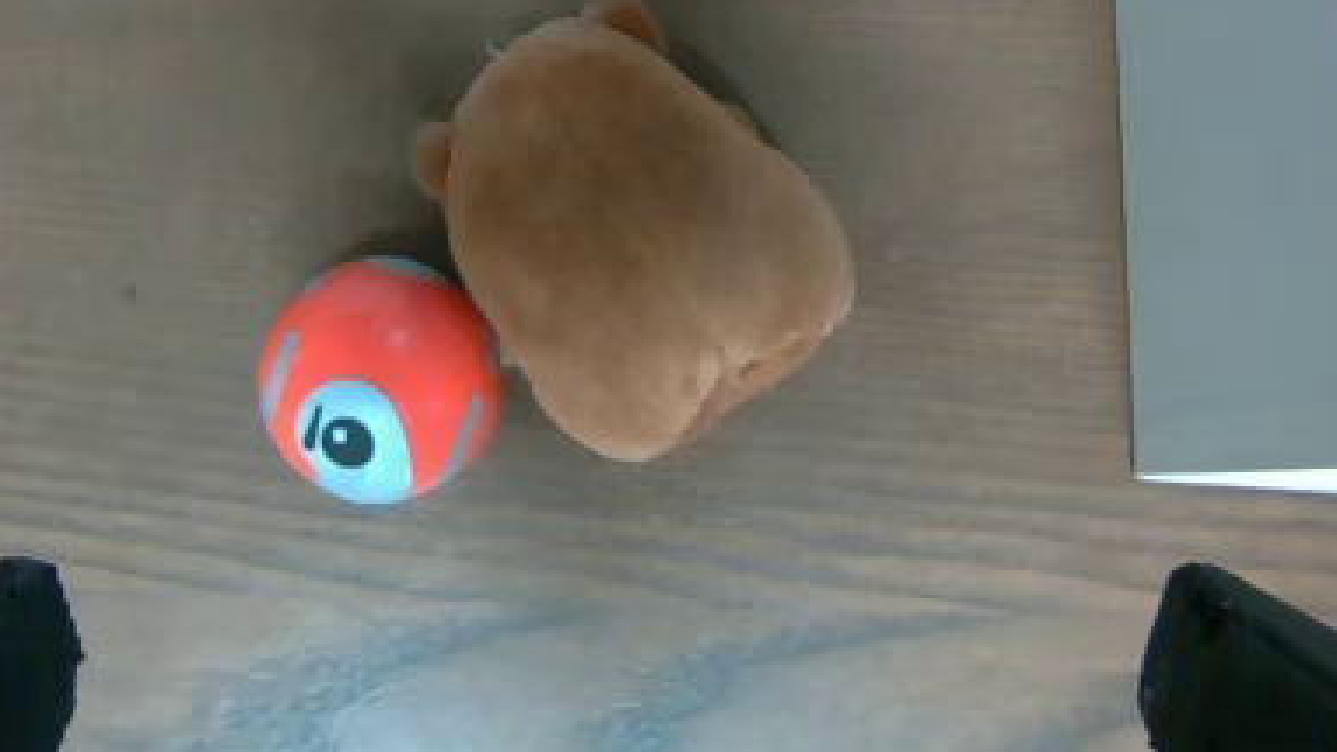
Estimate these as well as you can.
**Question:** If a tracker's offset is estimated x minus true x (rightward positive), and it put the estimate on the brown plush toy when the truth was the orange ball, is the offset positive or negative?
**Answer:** Positive.

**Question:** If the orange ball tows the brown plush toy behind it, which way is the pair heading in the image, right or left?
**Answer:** Left.

